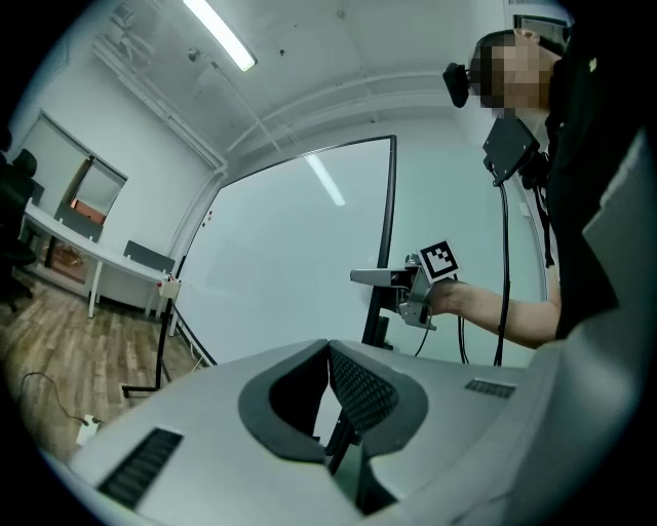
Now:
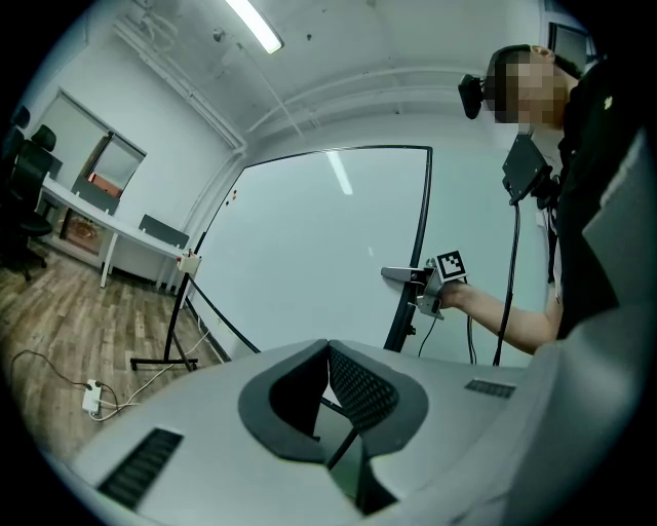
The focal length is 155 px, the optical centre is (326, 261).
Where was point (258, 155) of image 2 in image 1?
[238, 174]
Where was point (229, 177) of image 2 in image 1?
[210, 197]
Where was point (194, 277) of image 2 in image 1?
[175, 303]
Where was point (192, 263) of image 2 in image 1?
[172, 288]
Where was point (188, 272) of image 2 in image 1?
[170, 298]
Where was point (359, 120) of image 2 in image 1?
[336, 132]
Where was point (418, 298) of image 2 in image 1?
moved
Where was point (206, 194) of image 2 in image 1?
[189, 217]
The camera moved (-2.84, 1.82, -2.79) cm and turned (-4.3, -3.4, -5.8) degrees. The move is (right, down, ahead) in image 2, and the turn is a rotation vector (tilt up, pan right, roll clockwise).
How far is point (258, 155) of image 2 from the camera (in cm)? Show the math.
Match in image 1: (238, 174)
Lens distortion: too large to triangulate
Estimated depth ≈ 261.0 cm
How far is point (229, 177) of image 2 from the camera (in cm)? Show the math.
Match in image 1: (210, 197)
Lens distortion: too large to triangulate
Estimated depth ≈ 236.3 cm
